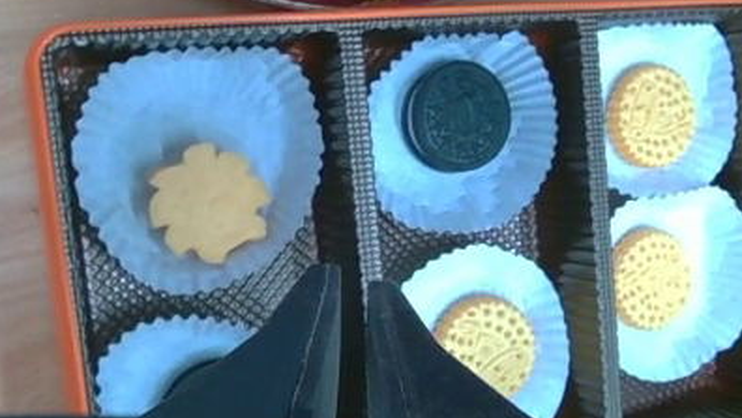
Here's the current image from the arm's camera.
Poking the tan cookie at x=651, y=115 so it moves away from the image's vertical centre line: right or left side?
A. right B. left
B
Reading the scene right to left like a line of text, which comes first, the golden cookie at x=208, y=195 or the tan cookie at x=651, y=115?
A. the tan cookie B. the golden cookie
A
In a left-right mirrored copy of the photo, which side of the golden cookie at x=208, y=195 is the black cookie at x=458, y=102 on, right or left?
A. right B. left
B
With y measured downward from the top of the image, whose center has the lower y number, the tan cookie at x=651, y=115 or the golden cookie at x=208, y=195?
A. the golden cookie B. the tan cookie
B
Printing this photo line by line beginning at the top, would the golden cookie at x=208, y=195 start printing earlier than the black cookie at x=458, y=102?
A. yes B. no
B
